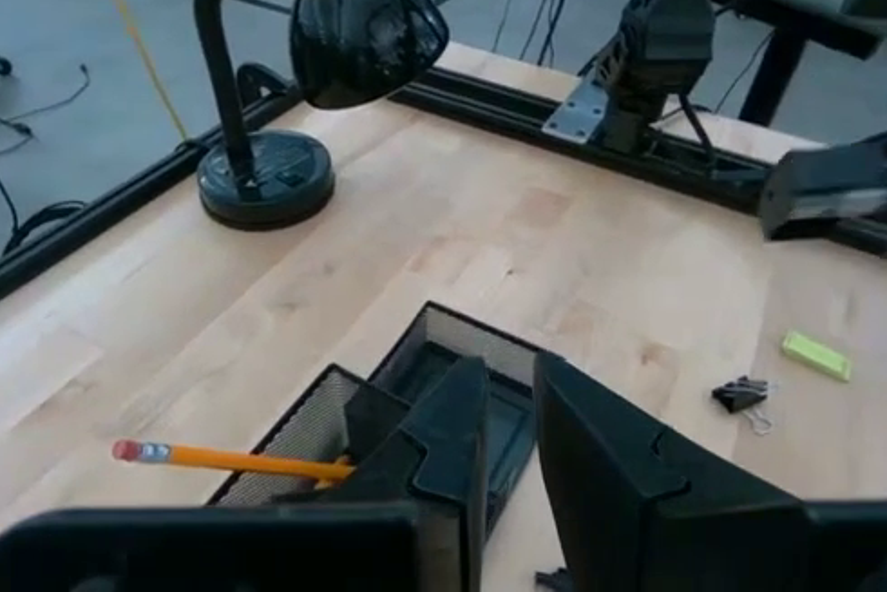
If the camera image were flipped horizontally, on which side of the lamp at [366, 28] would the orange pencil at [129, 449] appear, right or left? right
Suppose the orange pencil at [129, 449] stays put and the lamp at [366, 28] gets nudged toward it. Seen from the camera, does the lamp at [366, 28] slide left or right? left
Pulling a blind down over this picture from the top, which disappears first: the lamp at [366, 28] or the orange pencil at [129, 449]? the lamp
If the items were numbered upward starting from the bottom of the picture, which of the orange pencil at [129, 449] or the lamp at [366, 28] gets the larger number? the lamp
